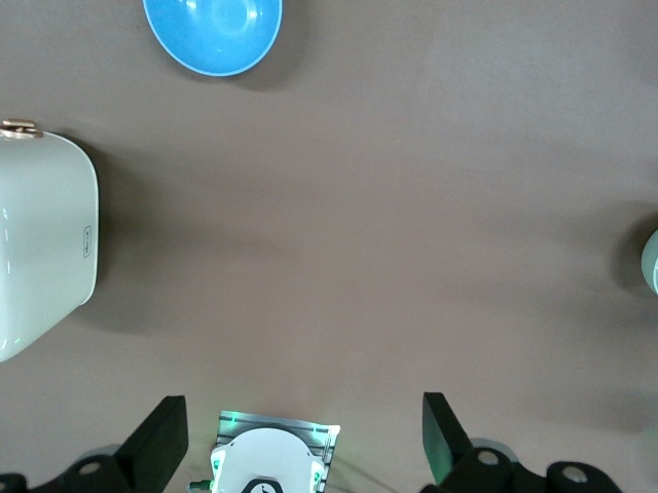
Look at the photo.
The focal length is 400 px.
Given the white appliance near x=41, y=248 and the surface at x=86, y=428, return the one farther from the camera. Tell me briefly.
The surface at x=86, y=428.
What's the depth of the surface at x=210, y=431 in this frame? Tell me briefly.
657 mm, roughly.
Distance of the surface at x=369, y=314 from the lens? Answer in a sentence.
I'd say 580 mm.
